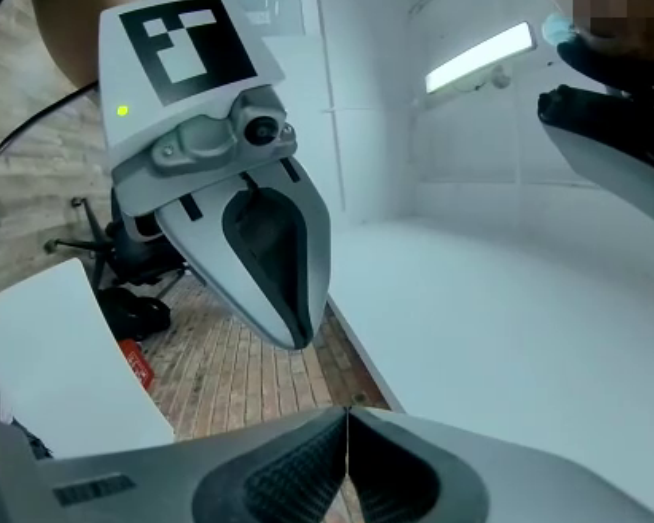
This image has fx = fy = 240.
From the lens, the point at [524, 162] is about 1.43 m away.
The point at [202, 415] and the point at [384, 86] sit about 3.80 m from each other.
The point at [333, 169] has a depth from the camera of 3.02 m.
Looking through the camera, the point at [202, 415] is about 0.68 m away.
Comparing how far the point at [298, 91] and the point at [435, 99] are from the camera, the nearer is the point at [435, 99].
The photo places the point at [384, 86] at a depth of 2.85 m.
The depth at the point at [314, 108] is 2.80 m.
